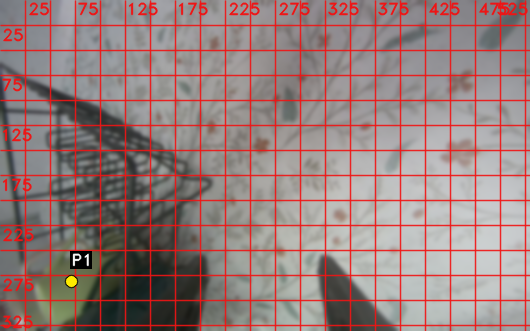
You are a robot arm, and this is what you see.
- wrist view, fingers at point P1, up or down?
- down
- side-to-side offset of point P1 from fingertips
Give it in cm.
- 25 cm left
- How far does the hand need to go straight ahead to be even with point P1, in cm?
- 9 cm
